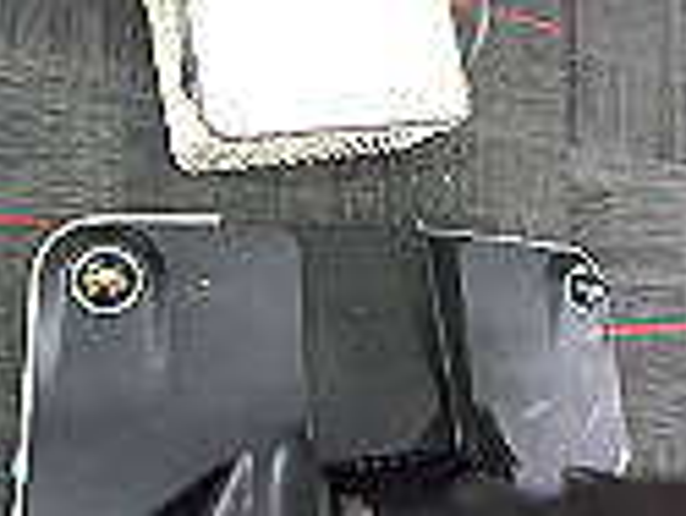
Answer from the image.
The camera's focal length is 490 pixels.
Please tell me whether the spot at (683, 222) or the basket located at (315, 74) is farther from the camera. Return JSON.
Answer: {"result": "spot at (683, 222)"}
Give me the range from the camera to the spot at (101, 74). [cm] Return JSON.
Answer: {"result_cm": 65.3}
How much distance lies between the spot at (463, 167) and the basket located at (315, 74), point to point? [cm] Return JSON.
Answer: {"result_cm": 41.4}
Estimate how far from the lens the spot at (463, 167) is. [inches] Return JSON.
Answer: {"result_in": 36.6}
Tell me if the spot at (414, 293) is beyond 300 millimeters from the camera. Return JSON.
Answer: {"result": true}
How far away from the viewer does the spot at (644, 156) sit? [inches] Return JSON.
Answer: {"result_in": 45.6}
